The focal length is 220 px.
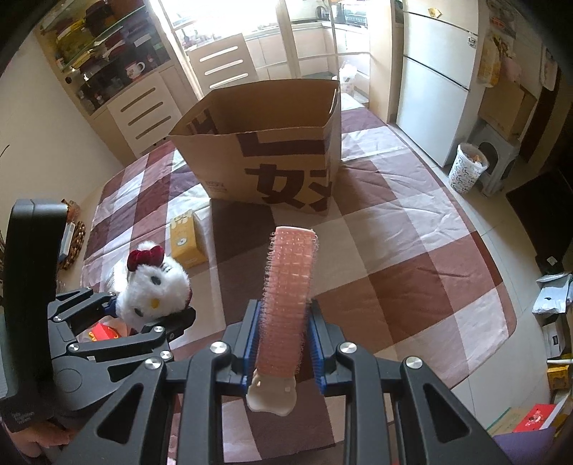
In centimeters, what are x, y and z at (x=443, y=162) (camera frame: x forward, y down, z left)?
(114.8, -59.0, -113.1)

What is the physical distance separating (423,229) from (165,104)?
130.6 centimetres

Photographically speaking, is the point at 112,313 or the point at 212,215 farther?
the point at 212,215

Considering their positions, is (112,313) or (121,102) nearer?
(112,313)

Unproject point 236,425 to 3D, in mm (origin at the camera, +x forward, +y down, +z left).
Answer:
(225, 245, 62)

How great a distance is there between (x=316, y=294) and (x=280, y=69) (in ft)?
5.398

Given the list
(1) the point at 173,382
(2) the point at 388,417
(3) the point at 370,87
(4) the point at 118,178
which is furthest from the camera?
(3) the point at 370,87

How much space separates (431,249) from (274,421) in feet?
1.096

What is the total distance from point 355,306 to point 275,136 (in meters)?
0.231

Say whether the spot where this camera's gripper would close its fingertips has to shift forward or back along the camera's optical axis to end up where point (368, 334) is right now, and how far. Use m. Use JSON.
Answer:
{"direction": "forward", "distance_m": 0.124}

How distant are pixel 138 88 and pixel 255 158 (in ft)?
3.870

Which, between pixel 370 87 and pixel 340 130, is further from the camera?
pixel 370 87

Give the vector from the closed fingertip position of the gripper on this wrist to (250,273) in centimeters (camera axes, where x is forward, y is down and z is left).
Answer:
(19.4, 0.2, 4.7)

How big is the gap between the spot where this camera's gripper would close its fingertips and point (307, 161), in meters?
0.180

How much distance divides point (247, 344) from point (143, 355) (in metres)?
0.068

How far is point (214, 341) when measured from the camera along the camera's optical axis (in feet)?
0.939

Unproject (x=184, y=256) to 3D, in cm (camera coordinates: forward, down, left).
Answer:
(31.4, 1.4, 14.8)

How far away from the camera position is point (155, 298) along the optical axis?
136 mm

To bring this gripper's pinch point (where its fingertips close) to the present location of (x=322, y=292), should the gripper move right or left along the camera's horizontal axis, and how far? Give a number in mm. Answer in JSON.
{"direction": "right", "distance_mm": 54}

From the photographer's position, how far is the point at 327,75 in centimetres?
180.3

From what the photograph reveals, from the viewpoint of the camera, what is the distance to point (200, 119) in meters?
0.308

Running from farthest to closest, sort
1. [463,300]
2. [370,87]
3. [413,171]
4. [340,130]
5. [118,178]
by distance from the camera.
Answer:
[370,87]
[118,178]
[413,171]
[340,130]
[463,300]

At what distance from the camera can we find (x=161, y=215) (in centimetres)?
42.0

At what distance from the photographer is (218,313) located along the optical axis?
0.304 meters

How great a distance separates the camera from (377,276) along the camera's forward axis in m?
0.285

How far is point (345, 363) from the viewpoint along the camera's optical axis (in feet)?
0.237

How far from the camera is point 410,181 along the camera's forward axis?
34.2 cm
